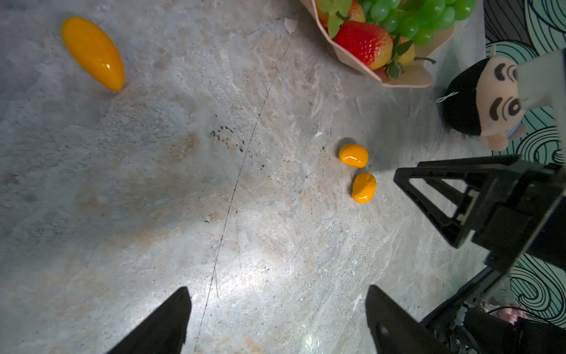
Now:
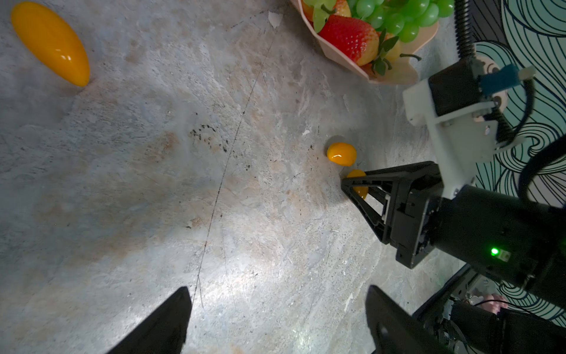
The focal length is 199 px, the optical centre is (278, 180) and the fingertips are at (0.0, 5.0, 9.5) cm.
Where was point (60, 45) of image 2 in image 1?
[101, 54]
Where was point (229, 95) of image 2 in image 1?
[246, 98]
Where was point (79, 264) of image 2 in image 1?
[111, 250]
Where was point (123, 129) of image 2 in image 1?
[151, 129]
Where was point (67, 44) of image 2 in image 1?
[106, 54]
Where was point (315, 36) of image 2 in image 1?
[330, 41]
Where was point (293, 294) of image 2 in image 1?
[303, 290]
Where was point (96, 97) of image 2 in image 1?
[128, 101]
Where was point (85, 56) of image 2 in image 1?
[120, 64]
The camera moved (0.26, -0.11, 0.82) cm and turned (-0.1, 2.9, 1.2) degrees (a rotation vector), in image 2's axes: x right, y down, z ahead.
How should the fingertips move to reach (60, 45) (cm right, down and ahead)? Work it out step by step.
Match in image 1: (101, 54)
Lens distortion: small
Corrected for the turn = (101, 54) rotated by (0.1, -2.9, -1.2) degrees = (79, 51)
Shift in x = 79 - 60 = 19 px
Pixels from centre = 79 - 278 = -199 px
Depth = (focal length * move right - pixels from centre * move ahead) / shift = (199 * 0.26 - (-199) * 0.82) / 19 = (51.74 - (-163.18)) / 19 = 214.92 / 19 = 11.3 cm
Right of the camera: about -12.4 cm
Down from the camera: about -7.3 cm
Offset = (right, down, depth) - fingertips = (-12.4, -7.3, 11.3) - (0.0, 5.0, 9.5) = (-12.4, -12.3, 1.8) cm
Would closing now pinch that exact spot? no
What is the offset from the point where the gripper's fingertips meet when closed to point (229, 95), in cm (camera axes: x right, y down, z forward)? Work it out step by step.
Match in image 1: (246, 98)
Lens distortion: small
Corrected for the turn = (246, 98) rotated by (0.1, -2.9, -1.2) degrees = (234, 98)
Shift in x = 234 - 229 = 5 px, too small to triangulate
Estimated depth: about 17.8 cm
Right of the camera: about -4.4 cm
Down from the camera: about -7.2 cm
Offset = (right, down, depth) - fingertips = (-4.4, -7.2, 17.8) - (0.0, 5.0, 9.5) = (-4.4, -12.2, 8.3) cm
Would closing now pinch that exact spot? no
